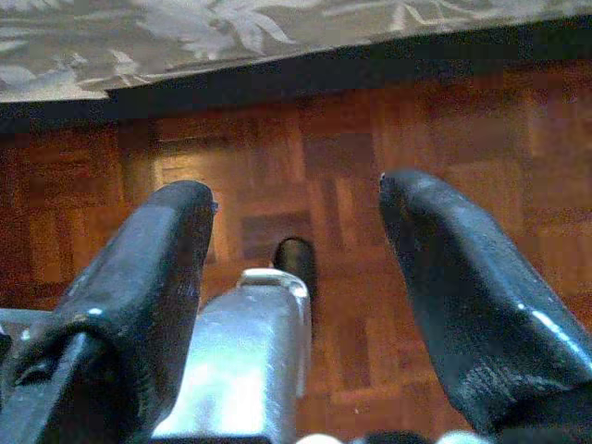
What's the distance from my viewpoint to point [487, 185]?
663 mm
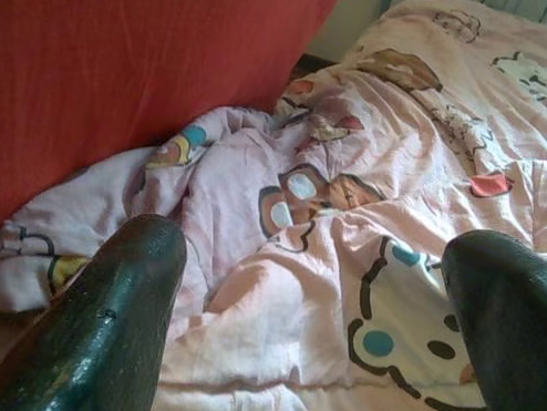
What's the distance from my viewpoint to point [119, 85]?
377 mm
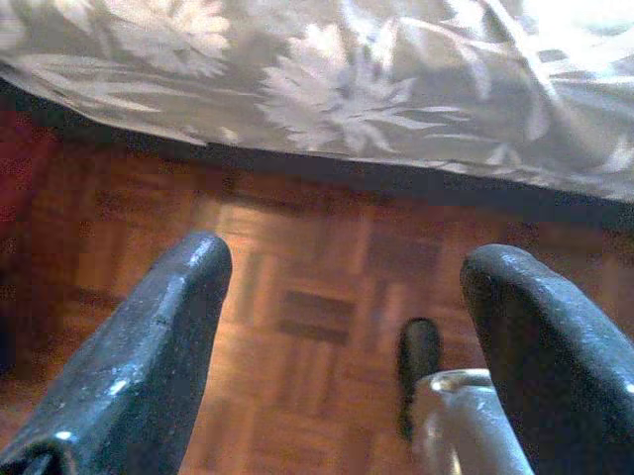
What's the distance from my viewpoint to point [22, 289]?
819 mm
